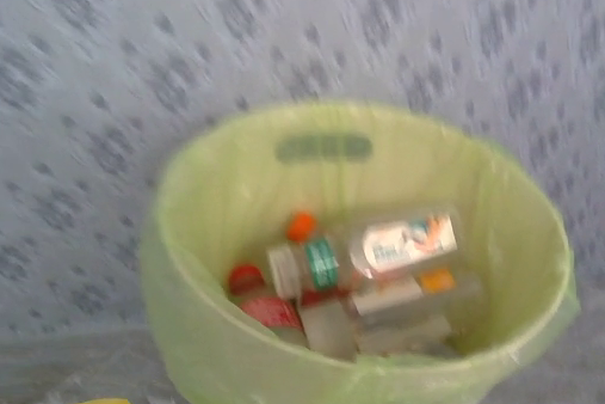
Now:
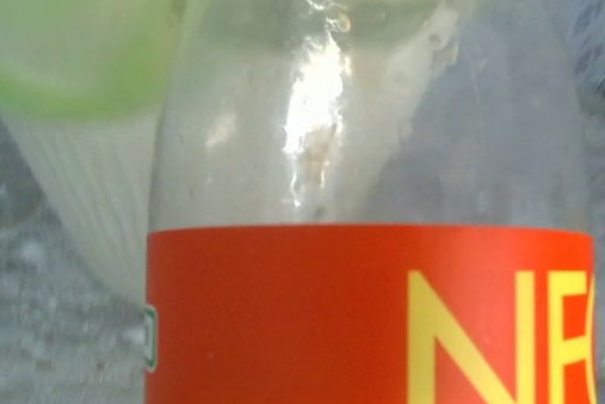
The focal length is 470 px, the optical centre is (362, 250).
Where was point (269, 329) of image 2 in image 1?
out of view
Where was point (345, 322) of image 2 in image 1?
out of view
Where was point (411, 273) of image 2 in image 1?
out of view
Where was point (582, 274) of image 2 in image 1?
out of view
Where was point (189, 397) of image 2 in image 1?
out of view
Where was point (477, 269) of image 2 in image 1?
out of view
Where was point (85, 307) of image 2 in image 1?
out of view
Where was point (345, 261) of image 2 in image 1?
out of view
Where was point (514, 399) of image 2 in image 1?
out of view
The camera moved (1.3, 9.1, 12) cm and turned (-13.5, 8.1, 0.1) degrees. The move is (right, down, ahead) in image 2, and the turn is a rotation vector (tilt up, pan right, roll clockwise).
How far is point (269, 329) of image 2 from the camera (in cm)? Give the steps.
In image 1: out of view, so can't triangulate
Depth by eye ≈ 4.6 cm
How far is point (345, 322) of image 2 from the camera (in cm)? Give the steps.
In image 1: out of view, so can't triangulate
Depth by eye ≈ 4.5 cm
